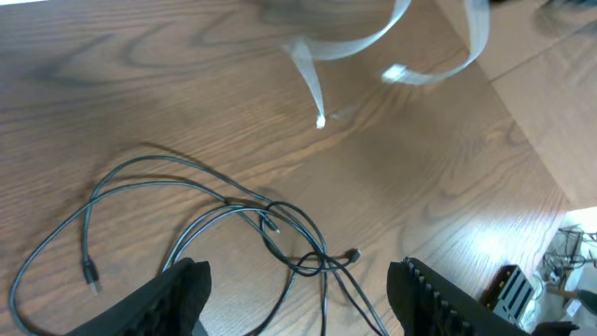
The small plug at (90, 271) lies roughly 0.326 metres from the fingertips.
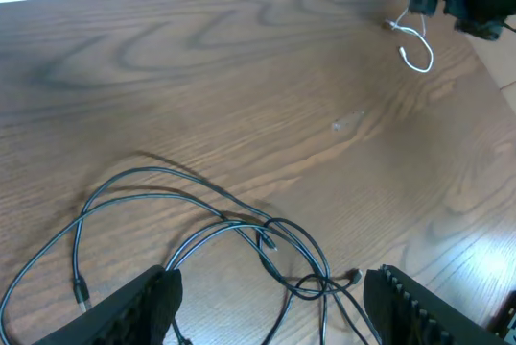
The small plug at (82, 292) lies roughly 0.300 metres from the fingertips.
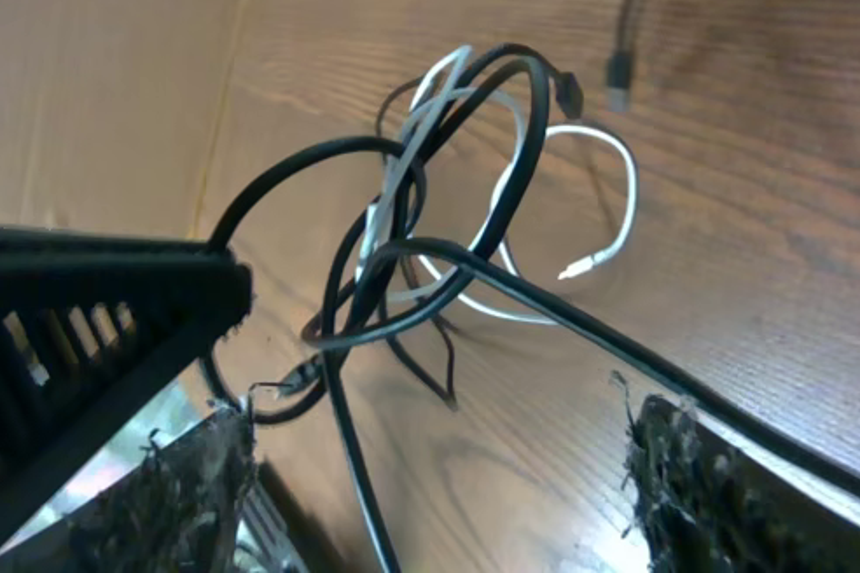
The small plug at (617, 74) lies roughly 0.314 metres from the fingertips.
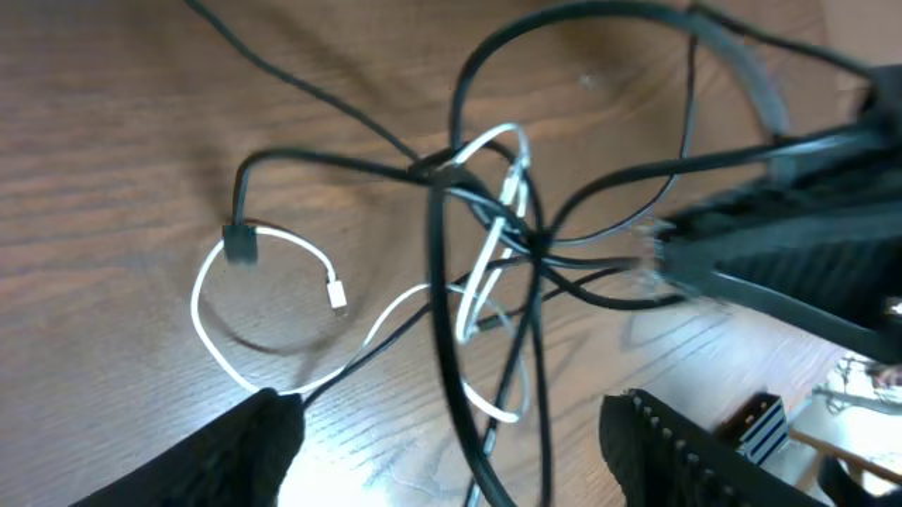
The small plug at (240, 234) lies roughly 0.235 metres from the fingertips.
